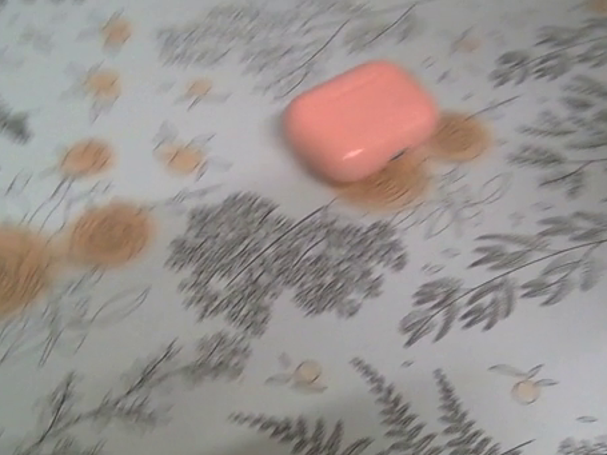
the pink case at (360, 119) width across: 2 inches
the pink case at (360, 119) distance to camera: 8 inches
